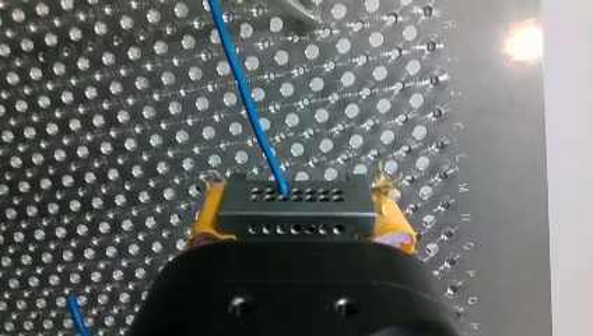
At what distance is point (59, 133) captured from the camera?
0.314 metres

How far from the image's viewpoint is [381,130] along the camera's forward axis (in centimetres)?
27.3

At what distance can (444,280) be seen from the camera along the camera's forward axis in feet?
0.954

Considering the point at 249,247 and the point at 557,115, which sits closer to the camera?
the point at 249,247

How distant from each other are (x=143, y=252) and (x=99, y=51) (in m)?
0.152

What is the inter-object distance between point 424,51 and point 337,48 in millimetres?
53

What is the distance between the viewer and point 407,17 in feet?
0.833

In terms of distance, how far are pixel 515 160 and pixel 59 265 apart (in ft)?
1.157

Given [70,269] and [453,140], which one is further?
[70,269]

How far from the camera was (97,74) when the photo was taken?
298 millimetres

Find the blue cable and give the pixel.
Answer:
(245, 98)

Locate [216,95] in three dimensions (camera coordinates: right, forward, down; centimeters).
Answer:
(-5.4, 28.7, -5.3)

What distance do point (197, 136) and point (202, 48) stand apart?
0.060 metres

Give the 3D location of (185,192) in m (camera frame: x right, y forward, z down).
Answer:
(-0.081, 0.308, 0.014)

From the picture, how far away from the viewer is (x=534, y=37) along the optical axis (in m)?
0.245

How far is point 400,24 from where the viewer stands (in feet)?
0.839

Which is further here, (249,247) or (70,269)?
(70,269)

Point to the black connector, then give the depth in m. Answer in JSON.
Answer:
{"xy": [294, 206], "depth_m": 0.119}

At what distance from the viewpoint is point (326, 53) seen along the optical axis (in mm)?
267
